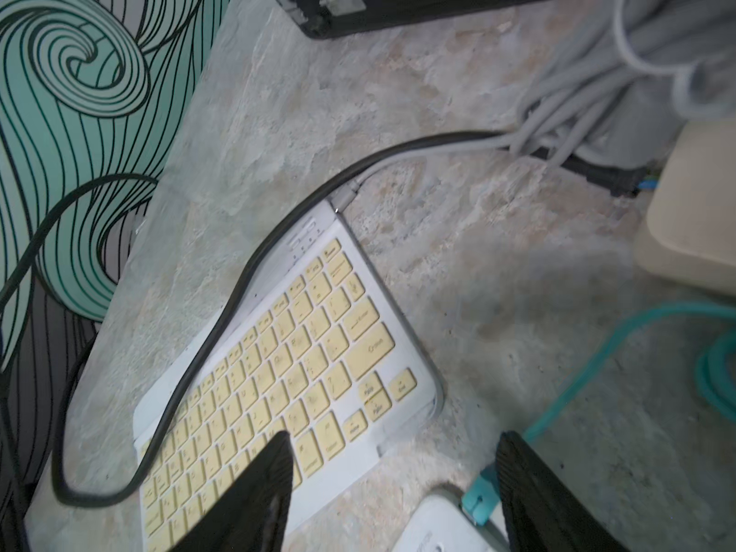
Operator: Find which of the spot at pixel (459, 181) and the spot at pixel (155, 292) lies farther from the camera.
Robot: Probably the spot at pixel (155, 292).
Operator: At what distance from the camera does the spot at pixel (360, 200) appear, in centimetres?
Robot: It's 20.0 centimeters away.
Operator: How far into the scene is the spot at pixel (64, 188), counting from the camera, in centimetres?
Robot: I'd estimate 37.8 centimeters.
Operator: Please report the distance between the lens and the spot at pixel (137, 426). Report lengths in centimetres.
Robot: Approximately 28.4 centimeters.
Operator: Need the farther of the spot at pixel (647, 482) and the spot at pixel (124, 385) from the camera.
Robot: The spot at pixel (124, 385), by depth.
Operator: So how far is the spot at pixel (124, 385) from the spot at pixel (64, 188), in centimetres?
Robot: 22.9 centimeters
